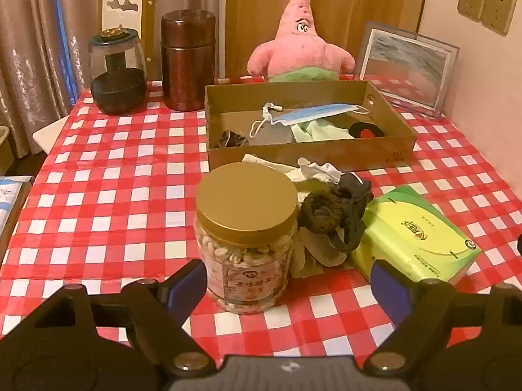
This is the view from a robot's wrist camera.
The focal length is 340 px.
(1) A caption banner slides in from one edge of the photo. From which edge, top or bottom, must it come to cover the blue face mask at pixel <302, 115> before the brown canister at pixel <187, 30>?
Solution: bottom
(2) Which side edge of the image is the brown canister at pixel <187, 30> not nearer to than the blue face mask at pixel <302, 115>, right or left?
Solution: right
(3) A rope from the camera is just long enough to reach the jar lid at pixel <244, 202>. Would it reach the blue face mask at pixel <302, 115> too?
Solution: no
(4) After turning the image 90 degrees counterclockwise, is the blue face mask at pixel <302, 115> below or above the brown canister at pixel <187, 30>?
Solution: above
